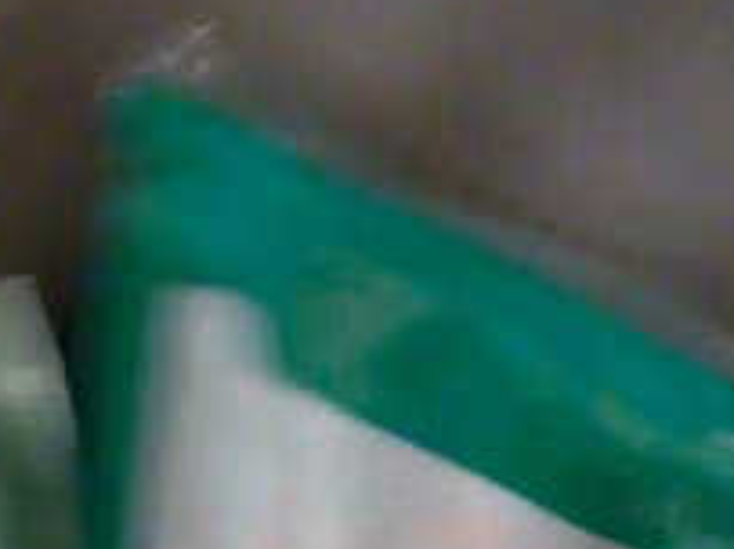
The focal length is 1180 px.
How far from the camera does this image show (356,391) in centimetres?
9.4

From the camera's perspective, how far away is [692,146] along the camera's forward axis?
0.118m

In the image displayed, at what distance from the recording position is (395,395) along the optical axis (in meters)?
0.095

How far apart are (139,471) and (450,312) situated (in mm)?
27

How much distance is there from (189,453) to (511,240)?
42 millimetres

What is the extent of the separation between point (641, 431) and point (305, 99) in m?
0.042

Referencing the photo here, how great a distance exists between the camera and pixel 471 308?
0.314ft

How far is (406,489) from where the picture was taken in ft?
0.310

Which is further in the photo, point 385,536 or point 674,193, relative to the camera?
point 674,193

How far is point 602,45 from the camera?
4.58 inches

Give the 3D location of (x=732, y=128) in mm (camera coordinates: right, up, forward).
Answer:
(31, 13, 118)

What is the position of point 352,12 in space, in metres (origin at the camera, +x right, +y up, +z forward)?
(-0.002, 0.024, 0.113)

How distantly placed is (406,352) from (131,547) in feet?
0.086

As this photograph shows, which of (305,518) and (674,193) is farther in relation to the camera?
(674,193)

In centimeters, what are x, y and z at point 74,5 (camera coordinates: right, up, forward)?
(-2.7, 2.5, 10.9)

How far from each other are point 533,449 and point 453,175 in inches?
1.17

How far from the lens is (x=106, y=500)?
0.085 meters

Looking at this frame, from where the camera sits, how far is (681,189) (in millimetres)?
118

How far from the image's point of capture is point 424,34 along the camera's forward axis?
0.114 m
